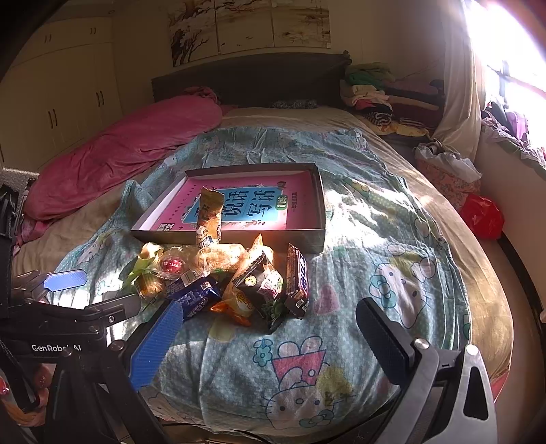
From the viewpoint of this photo, the spot at pixel (183,140) is 821 millimetres away.
Relative to the spot at pixel (219,240), the spot at pixel (422,198) is further back by 79 millimetres.
The distance between the lens and the spot at pixel (267,343) is 194 millimetres.
The spot at pixel (220,122) lies at roughly 1100 millimetres from the camera.
